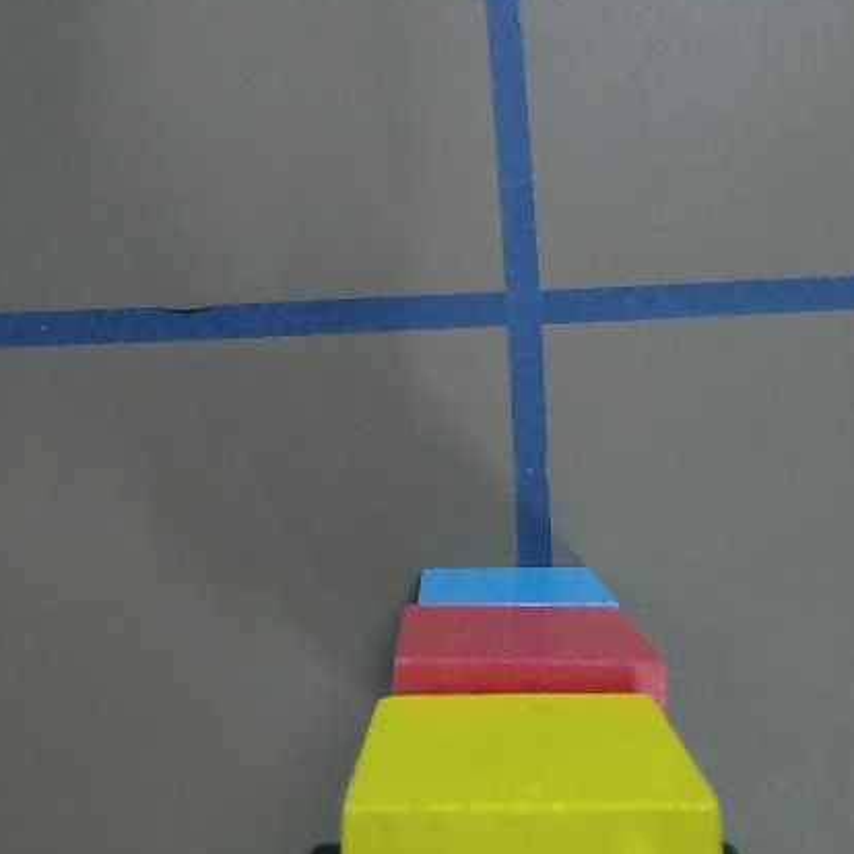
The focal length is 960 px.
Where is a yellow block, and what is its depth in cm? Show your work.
Location: (465, 780)
Edges: (353, 778), (704, 778)
Size in the image = 704 - 353 = 351 px
True size: about 5.3 cm
Distance = focal length * true size / size in the image = 960 * 5.3 / 351 = 14.5 cm
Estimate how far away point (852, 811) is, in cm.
27.4
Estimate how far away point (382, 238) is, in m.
0.275
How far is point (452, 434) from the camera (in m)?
0.275
